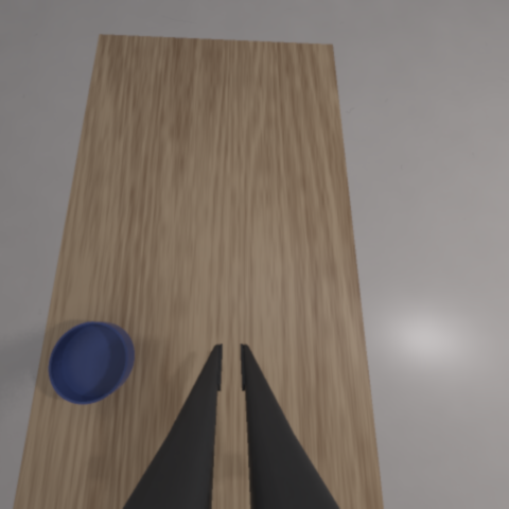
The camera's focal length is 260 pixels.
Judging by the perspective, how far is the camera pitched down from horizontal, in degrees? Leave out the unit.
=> 74
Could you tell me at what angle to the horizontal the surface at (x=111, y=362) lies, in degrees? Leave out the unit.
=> 0
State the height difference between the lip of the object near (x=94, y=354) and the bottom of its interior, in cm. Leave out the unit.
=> 1.1
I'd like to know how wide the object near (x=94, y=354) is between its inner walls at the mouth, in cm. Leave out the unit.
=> 4.8
